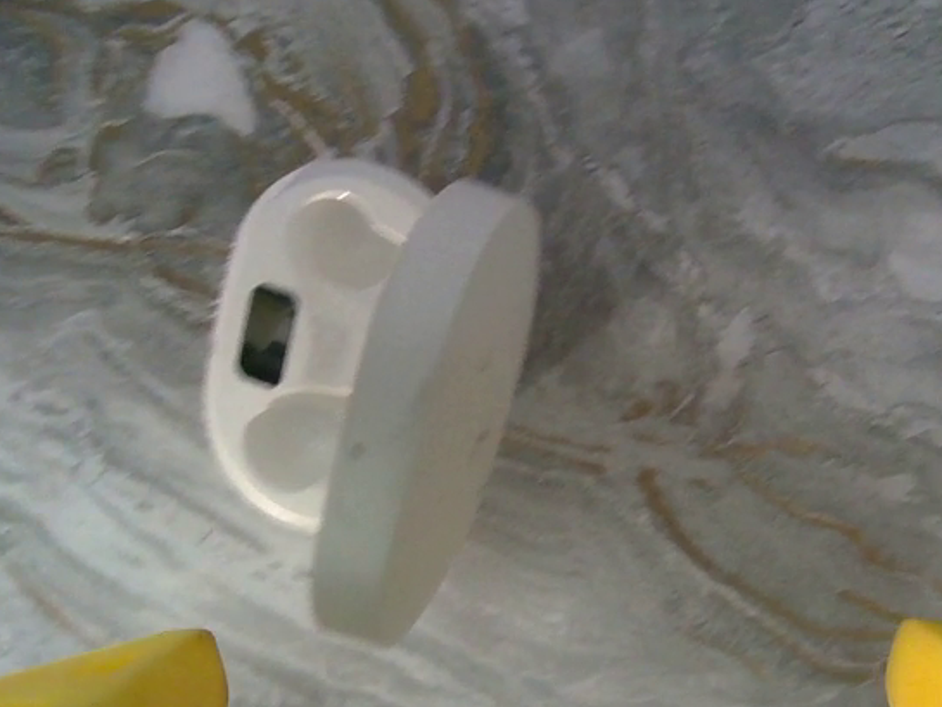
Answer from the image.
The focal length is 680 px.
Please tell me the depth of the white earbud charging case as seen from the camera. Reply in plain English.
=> The depth is 66 mm.
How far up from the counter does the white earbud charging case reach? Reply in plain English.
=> Its top is 54 mm up.
